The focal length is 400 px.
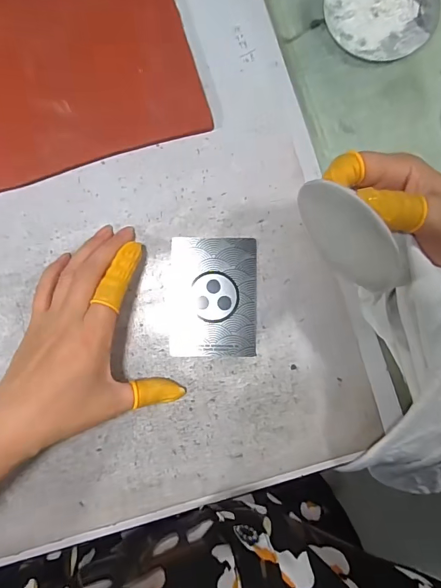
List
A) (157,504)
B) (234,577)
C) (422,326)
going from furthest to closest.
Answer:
(157,504) → (422,326) → (234,577)

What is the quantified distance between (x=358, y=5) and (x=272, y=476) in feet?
1.172

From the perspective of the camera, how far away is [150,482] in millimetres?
291

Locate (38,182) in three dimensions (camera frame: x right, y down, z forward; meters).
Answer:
(-0.138, -0.085, 0.300)

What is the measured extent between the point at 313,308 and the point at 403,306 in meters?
0.065

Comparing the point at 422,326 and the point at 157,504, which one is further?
the point at 157,504

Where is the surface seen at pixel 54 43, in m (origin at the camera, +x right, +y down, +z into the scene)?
(-0.125, -0.189, 0.295)

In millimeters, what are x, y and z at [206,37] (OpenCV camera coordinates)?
(-11, -199, 305)

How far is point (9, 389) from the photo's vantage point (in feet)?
0.810

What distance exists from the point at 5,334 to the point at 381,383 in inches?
10.97

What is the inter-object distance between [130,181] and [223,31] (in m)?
0.137

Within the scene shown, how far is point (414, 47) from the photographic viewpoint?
302mm

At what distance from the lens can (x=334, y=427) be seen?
0.944ft

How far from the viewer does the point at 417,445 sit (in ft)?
0.860

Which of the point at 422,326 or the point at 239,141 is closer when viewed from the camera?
the point at 422,326

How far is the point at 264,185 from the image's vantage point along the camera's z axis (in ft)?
0.976

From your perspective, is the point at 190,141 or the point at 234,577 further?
the point at 190,141

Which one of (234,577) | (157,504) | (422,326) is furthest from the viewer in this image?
(157,504)

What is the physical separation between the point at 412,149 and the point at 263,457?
9.96 inches

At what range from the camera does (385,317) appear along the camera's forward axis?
0.871ft

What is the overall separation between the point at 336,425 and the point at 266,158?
20.2 cm

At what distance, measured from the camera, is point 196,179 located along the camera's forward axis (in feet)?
0.986

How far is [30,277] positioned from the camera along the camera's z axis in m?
0.300
